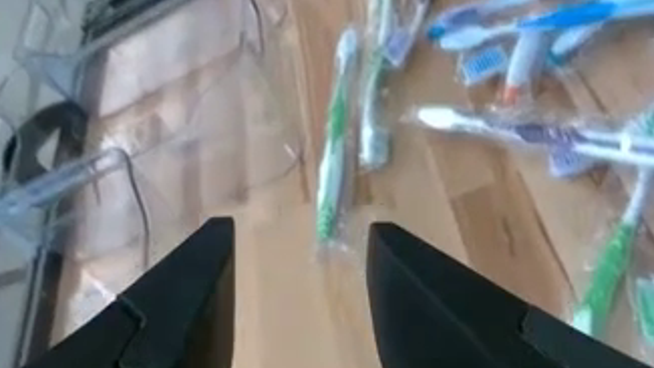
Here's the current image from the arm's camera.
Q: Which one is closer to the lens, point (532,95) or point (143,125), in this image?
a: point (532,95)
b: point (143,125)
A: a
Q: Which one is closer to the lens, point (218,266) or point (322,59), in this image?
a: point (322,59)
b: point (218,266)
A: b
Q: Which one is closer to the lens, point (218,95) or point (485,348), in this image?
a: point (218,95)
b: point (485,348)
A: b
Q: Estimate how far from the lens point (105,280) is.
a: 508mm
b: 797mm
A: a
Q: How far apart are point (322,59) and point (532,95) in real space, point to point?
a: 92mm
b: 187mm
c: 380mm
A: b
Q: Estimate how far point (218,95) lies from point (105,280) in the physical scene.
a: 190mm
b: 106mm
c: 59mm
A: a
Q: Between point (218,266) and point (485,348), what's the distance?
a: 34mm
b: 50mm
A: a
